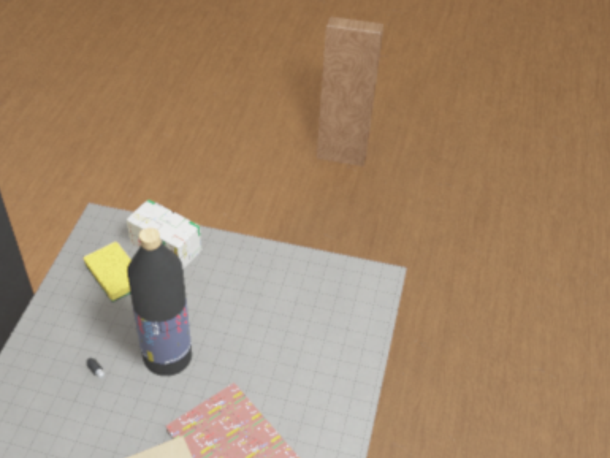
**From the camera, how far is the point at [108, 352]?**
around 1.39m

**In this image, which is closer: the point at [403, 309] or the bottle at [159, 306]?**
the bottle at [159, 306]

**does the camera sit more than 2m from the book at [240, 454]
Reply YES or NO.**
NO

